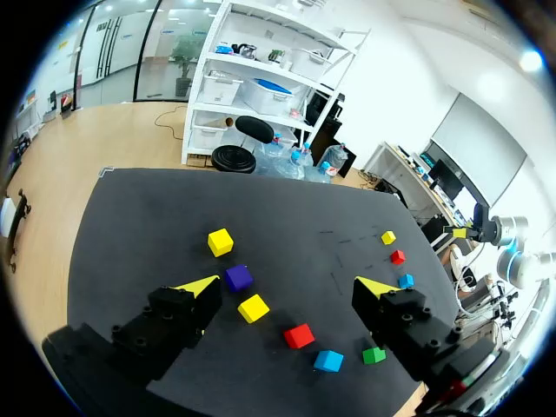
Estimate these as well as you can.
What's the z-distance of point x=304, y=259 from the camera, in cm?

35.1

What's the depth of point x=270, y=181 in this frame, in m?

0.475

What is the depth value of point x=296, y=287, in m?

0.301

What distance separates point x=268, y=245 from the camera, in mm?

338

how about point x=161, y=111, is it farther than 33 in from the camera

Yes

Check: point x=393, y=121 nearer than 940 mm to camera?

No

